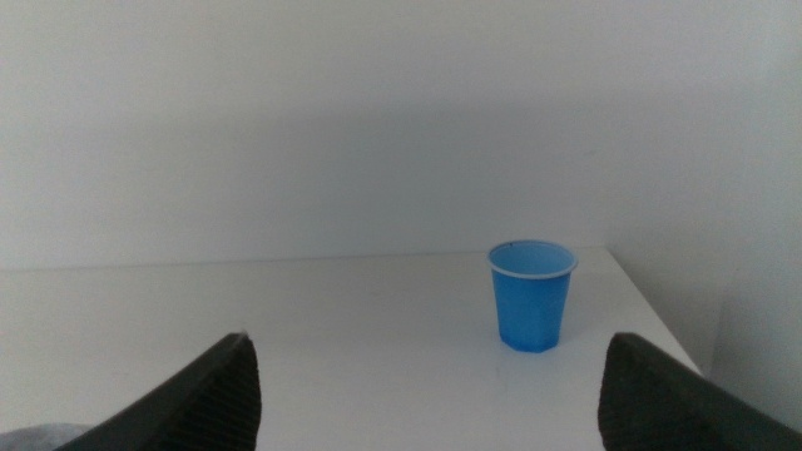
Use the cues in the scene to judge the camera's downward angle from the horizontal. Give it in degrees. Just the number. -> 20
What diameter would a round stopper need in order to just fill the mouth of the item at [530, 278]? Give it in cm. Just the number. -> 5.7
